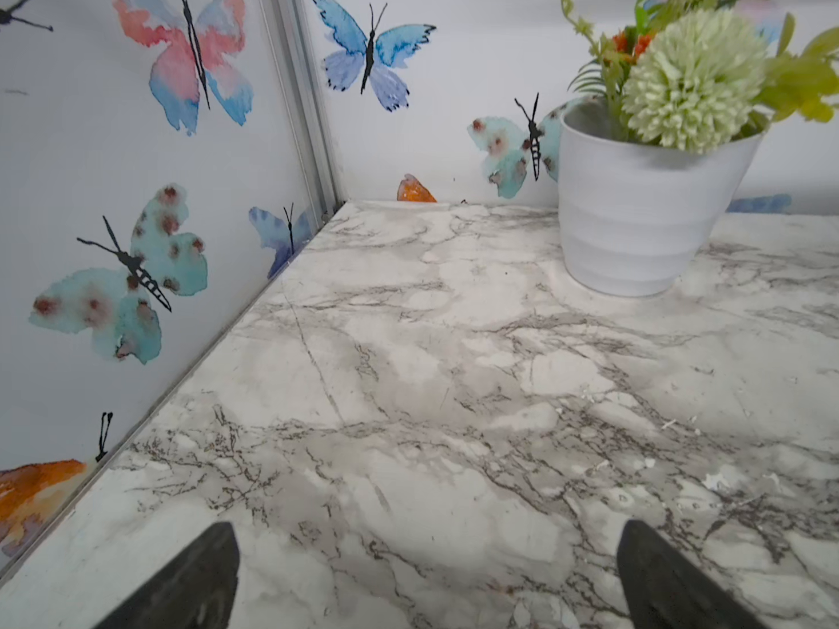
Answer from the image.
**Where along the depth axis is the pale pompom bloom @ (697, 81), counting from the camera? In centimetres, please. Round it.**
In this image, the depth of the pale pompom bloom @ (697, 81) is roughly 19 centimetres.

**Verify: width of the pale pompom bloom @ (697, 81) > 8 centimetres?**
No

